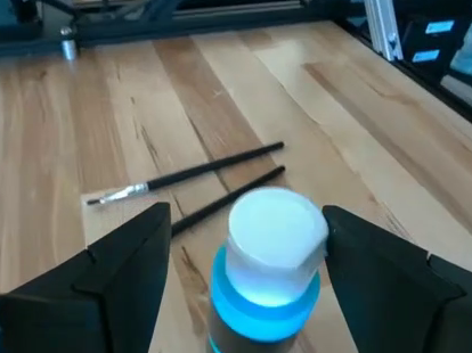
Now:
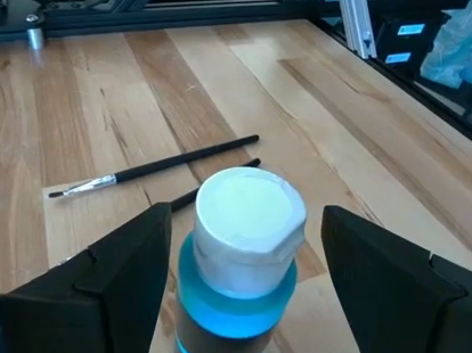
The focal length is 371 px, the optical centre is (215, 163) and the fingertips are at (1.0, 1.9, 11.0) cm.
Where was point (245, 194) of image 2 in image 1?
[273, 214]
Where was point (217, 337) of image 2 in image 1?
[248, 340]
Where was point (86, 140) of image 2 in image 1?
[119, 148]
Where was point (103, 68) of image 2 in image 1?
[133, 77]
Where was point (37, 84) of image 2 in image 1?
[72, 95]
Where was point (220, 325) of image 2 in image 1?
[251, 329]
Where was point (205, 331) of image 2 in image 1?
[238, 335]
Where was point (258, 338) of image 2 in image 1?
[284, 342]
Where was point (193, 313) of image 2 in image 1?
[226, 318]
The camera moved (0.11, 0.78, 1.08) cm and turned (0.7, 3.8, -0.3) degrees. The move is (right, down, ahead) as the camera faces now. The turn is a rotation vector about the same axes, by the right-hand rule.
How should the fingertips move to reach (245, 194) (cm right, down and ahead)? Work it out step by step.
Same point in image 1: (273, 214)
Lens distortion: small
With the camera's turn undone = (273, 214) rotated by (-0.7, -3.8, 0.3) degrees = (248, 218)
Shift in y = 218 - 194 = 24 px
Pixels from centre = 218 - 163 = 55 px
Depth = (focal length × move down - pixels from centre × move ahead) / shift = (371 × 0.78 - 55 × 1.08) / 24 = (289.38 - 59.4) / 24 = 229.98 / 24 = 9.6 cm
Right of the camera = (x - centre x) × depth / focal length = (245 - 215) × 9.6 / 371 = 0.8 cm
Down from the camera = (y - centre y) × depth / focal length = (194 - 163) × 9.6 / 371 = 0.8 cm
Offset = (right, down, depth) - fingertips = (0.8, 0.8, 9.6) - (1.0, 1.9, 11.0) = (-0.2, -1.1, -1.4) cm
Is that point where the fingertips would close? maybe
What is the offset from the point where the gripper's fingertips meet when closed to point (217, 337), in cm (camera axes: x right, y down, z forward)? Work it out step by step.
Same point in image 1: (248, 340)
Lens distortion: small
With the camera's turn undone = (248, 340) rotated by (-0.7, -3.8, 0.3) degrees = (222, 345)
Shift in y = 345 - 337 = 8 px, too small to triangulate
Estimated depth ≈ 9.3 cm
Right of the camera = (x - centre x) × depth / focal length = (217 - 215) × 9.3 / 371 = 0.1 cm
Down from the camera = (y - centre y) × depth / focal length = (337 - 163) × 9.3 / 371 = 4.4 cm
Offset = (right, down, depth) - fingertips = (0.1, 4.4, 9.3) - (1.0, 1.9, 11.0) = (-0.9, 2.5, -1.7) cm
Is that point where the fingertips would close? maybe
